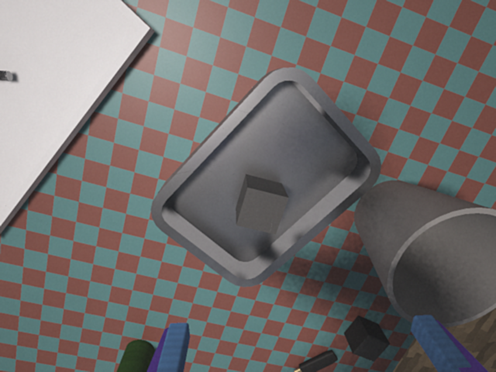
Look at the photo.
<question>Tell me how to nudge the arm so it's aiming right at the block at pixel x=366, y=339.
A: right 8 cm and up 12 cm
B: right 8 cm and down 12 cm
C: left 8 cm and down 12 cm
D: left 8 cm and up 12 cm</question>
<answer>B</answer>
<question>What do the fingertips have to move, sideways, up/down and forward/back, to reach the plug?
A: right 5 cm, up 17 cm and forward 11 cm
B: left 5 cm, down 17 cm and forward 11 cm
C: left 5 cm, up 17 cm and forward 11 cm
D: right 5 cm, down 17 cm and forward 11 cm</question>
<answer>D</answer>
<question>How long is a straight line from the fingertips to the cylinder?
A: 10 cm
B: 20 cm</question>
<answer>B</answer>
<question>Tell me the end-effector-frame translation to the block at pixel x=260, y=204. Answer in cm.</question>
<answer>left 1 cm, up 1 cm and forward 9 cm</answer>
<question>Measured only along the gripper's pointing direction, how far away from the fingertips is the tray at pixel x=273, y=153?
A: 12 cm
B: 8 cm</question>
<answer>A</answer>
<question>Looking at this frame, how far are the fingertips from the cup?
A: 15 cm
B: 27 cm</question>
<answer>A</answer>
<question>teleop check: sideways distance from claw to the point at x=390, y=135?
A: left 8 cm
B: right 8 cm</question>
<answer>B</answer>
